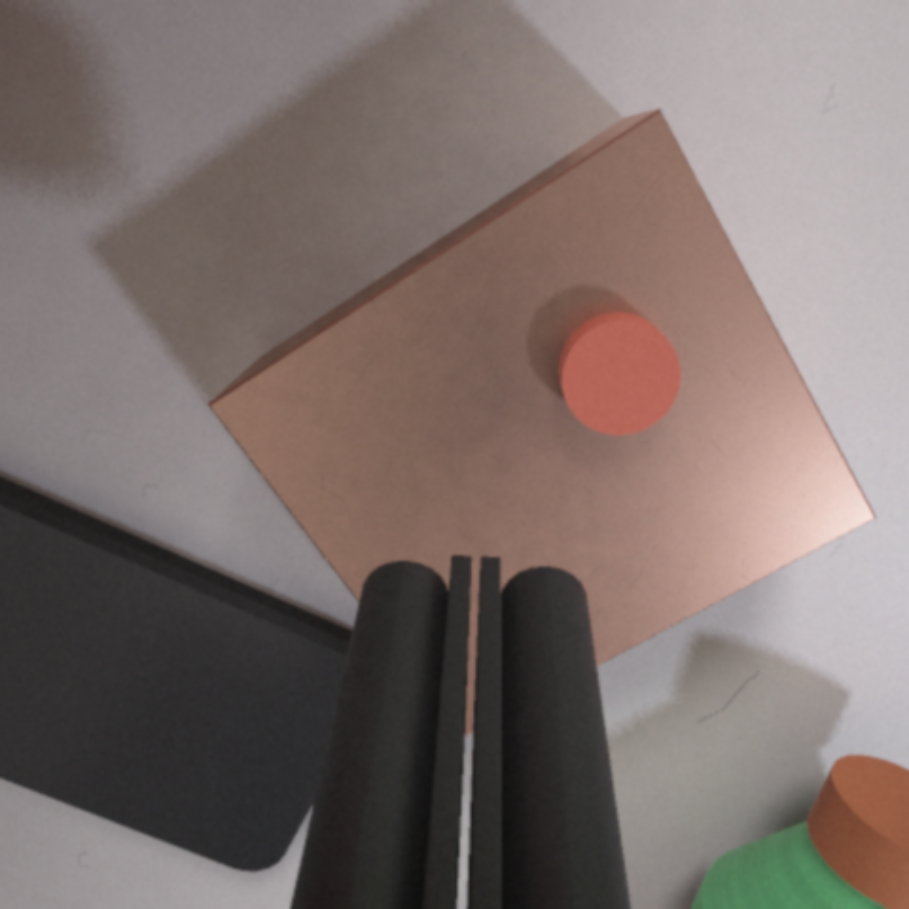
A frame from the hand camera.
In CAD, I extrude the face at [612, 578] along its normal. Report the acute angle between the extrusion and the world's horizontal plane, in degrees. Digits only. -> 90
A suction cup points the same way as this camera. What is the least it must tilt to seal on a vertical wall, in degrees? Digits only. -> 71
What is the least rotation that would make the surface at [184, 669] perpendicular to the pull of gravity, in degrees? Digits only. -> 0
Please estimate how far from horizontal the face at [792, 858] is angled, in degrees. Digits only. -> 86
